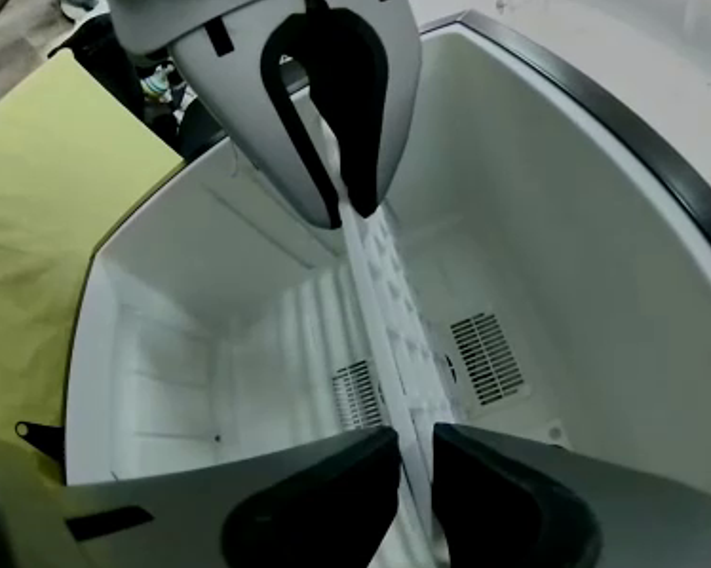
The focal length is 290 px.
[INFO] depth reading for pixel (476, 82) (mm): 165
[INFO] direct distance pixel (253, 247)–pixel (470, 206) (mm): 249
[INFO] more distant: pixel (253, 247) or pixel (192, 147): pixel (192, 147)
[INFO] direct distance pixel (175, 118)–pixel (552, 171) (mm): 1060
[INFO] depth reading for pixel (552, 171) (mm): 125
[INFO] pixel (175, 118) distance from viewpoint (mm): 799
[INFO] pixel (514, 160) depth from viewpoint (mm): 166
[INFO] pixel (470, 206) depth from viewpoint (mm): 308
